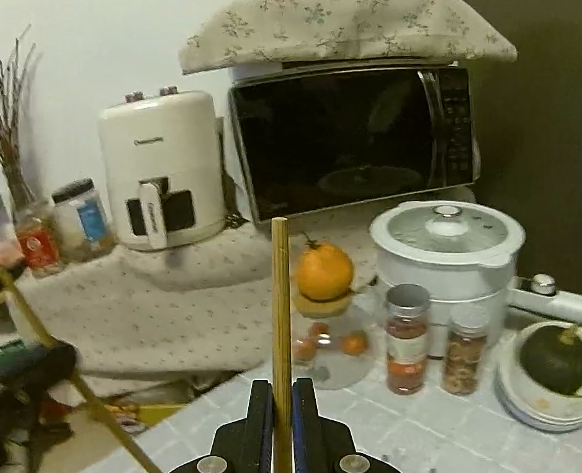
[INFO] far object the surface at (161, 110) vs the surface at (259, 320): The surface at (259, 320)
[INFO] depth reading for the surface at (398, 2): 21.7 in
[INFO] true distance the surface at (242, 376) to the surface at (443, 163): 20.8 in
